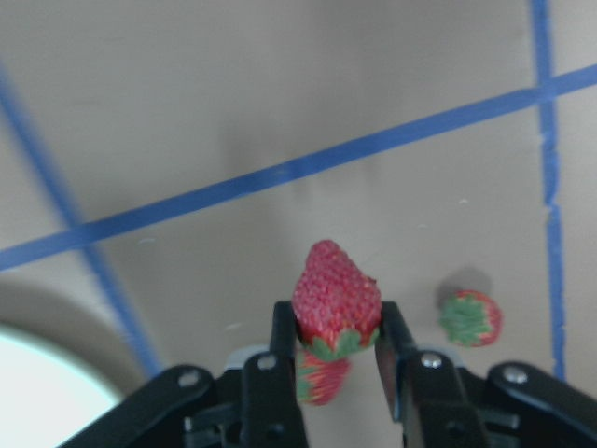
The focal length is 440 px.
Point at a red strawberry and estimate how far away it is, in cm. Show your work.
Location: (337, 301)
Endpoints: (321, 241), (350, 354)
Apparent span = sqrt((350 - 321)^2 + (354 - 241)^2) = 117 px
Actual span ≈ 3.8 cm
Distance from the camera = focal length * actual span / apparent span = 440 * 3.8 / 117 = 14.3 cm
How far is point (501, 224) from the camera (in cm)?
23.9
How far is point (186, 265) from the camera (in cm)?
21.8
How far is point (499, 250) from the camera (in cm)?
24.5
